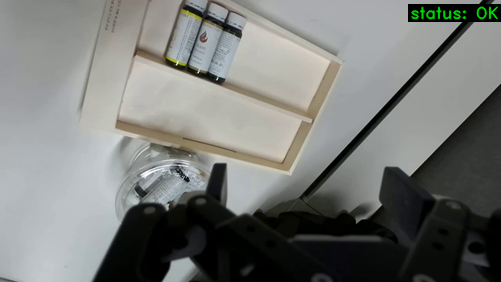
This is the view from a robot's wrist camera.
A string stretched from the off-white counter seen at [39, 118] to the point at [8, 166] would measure 70 mm.
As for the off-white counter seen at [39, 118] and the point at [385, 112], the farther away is the point at [385, 112].
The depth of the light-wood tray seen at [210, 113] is 379 mm.
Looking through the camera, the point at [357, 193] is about 531 mm away.
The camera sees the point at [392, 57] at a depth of 435 mm.
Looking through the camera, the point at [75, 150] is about 349 mm away.
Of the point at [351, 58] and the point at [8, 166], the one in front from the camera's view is the point at [8, 166].
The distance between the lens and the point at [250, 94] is 378 mm.
